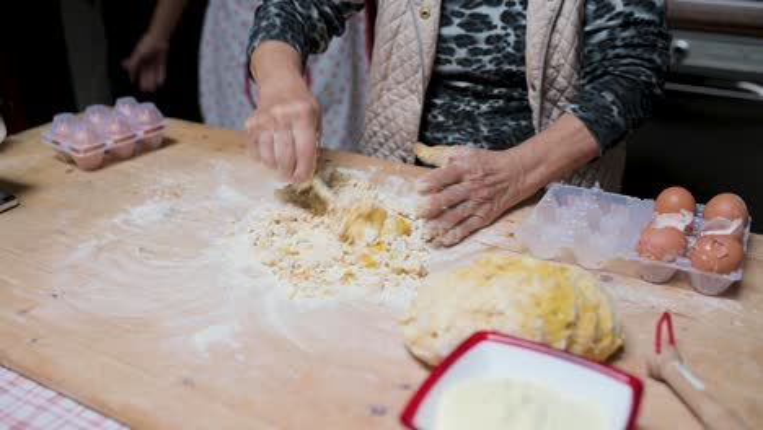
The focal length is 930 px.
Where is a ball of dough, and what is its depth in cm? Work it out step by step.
Pixel: (512, 308)
Endpoints: (408, 308), (613, 308)
Size in the image = 613 − 408 = 205 px
Real size ≈ 17.7 cm
Depth = focal length × real size / size in the image = 930 × 17.7 / 205 = 80.3 cm
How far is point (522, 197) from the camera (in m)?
1.052
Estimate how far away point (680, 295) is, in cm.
89.8
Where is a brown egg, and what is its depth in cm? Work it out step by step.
Pixel: (718, 254)
Endpoints: (690, 254), (744, 254)
Size in the image = 744 − 690 = 54 px
Real size ≈ 5.1 cm
Depth = focal length × real size / size in the image = 930 × 5.1 / 54 = 87.8 cm
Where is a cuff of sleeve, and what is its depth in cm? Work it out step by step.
Pixel: (274, 36)
Endpoints: (246, 48), (300, 43)
Size in the image = √((300 − 246)² + (48 − 43)²) = 54 px
Real size ≈ 7.0 cm
Depth = focal length × real size / size in the image = 930 × 7.0 / 54 = 120.6 cm
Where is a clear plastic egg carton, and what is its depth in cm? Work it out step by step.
Pixel: (608, 235)
Endpoints: (532, 212), (740, 274)
Size in the image = √((740 − 532)² + (274 − 212)²) = 217 px
Real size ≈ 22.6 cm
Depth = focal length × real size / size in the image = 930 × 22.6 / 217 = 96.9 cm
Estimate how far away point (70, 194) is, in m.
1.118
